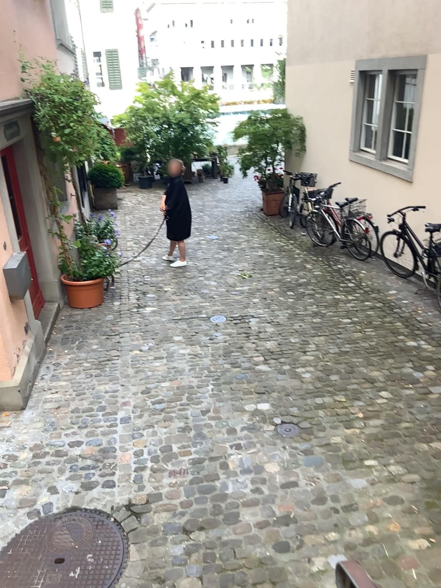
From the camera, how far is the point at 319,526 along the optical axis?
2.76 m

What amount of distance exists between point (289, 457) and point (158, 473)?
88cm

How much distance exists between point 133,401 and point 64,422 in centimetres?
55

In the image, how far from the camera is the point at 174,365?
14.9ft

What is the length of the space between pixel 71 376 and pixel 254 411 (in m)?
1.70

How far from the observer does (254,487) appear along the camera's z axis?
3.08 meters

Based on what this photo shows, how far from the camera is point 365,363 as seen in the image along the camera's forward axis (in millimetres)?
4492

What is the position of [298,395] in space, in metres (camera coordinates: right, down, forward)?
(0.65, 0.88, 4.03)

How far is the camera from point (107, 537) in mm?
2781

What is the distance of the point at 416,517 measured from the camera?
9.22 ft

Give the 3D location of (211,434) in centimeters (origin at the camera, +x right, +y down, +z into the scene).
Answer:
(-6, 107, 358)

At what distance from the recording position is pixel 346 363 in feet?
14.8

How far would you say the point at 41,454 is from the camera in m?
3.42

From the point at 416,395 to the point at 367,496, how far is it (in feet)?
4.17

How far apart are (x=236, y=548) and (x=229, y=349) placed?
2.32 m

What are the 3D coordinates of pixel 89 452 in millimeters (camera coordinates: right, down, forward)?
(-911, 1157, 3436)

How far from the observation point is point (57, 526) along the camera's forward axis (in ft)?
9.41
